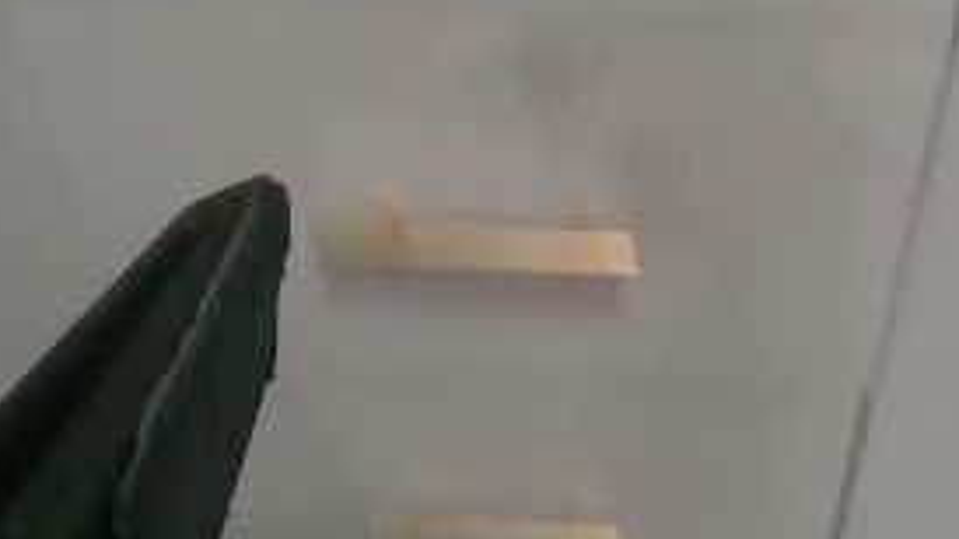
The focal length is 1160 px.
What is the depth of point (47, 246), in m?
0.578
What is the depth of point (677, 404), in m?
0.645
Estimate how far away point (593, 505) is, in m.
0.708
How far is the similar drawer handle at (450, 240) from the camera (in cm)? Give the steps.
Actual size: about 15.7 cm
Edges: (316, 233), (634, 250)
Size in the image = sqrt((634 - 316)^2 + (250 - 233)^2) = 318 px
Depth = focal length * actual size / size in the image = 1160 * 15.7 / 318 = 57.3 cm
